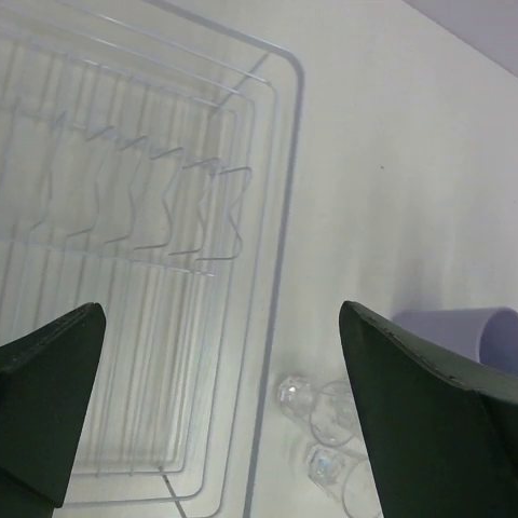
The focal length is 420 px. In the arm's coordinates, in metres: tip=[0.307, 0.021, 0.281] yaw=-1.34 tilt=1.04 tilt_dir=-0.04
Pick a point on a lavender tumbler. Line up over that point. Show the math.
Lavender tumbler: at (498, 342)
Spot straight below the gripper: (107, 309)
Gap right in the image ≈ 0.404 m
Gap up in the image ≈ -0.037 m
Image right, in the arm's axes = (cos(yaw), sin(yaw)) = (cos(-1.34), sin(-1.34)) = (0.229, -0.973)
Image up, in the arm's axes = (-sin(yaw), cos(yaw)) = (0.973, 0.229)
Move = gap right × image right + gap up × image up = 0.404 × (0.229, -0.973) + (-0.037) × (0.973, 0.229) = (0.057, -0.402) m
Target = tip + move = (0.307, 0.021) + (0.057, -0.402) = (0.364, -0.381) m
Distance to move = √(0.057² + (-0.402)²) = 0.406 m
Lined up before moving (within 0.02 m)? 0.406 ≥ 0.02, so no
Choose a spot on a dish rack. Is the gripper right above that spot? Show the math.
Dish rack: at (71, 153)
Spot straight below the gripper: (107, 309)
Gap right in the image ≈ -0.037 m
Gap up in the image ≈ 0.143 m
Image right, in the arm's axes = (cos(yaw), sin(yaw)) = (cos(-1.34), sin(-1.34)) = (0.229, -0.973)
Image up, in the arm's axes = (-sin(yaw), cos(yaw)) = (0.973, 0.229)
Move = gap right × image right + gap up × image up = -0.037 × (0.229, -0.973) + 0.143 × (0.973, 0.229) = (0.131, 0.069) m
Target = tip + move = (0.307, 0.021) + (0.131, 0.069) = (0.438, 0.090) m
Distance to move = √(0.131² + 0.069²) = 0.148 m
Lined up (within 0.02 m)? 0.148 ≥ 0.02, so no
